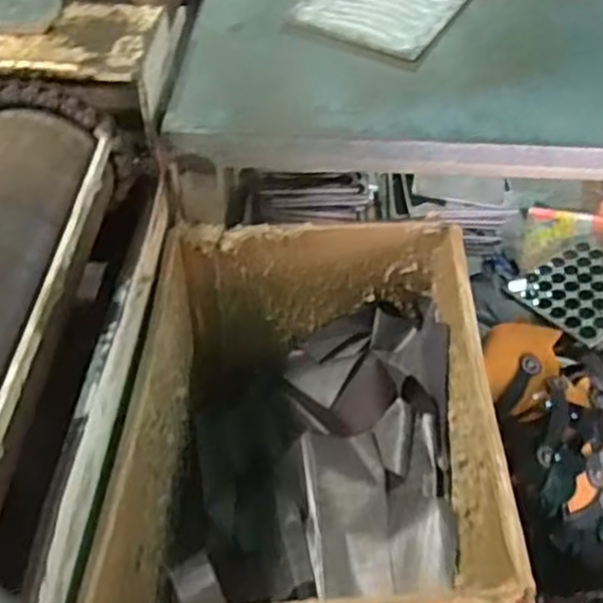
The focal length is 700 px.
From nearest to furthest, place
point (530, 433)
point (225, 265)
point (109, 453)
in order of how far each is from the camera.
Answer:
point (109, 453)
point (225, 265)
point (530, 433)

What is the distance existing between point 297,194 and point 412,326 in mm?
391

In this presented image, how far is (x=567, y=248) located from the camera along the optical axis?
4.005 ft

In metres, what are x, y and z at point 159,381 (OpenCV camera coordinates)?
(-0.123, 0.068, 0.648)

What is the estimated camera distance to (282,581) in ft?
2.31

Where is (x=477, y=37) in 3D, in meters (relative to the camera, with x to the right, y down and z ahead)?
(0.201, -0.302, 0.762)

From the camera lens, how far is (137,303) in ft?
2.06

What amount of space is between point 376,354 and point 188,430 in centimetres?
22.0

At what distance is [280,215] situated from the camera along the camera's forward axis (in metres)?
1.16

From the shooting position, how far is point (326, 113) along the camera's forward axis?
0.65 meters

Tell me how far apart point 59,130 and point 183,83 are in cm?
15.1

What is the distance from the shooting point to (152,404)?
0.62 metres

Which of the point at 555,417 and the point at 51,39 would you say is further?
the point at 555,417

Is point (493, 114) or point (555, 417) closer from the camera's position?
point (493, 114)

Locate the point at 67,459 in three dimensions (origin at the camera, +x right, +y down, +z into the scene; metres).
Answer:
(-0.157, 0.105, 0.510)

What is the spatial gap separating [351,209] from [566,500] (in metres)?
0.58

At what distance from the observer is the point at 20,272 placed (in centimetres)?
50.7

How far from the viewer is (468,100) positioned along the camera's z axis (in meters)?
0.68

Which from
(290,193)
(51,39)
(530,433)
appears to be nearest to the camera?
(51,39)

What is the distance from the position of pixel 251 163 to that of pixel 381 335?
0.893 feet

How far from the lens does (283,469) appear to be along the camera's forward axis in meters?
0.78

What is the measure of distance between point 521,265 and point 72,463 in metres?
0.90
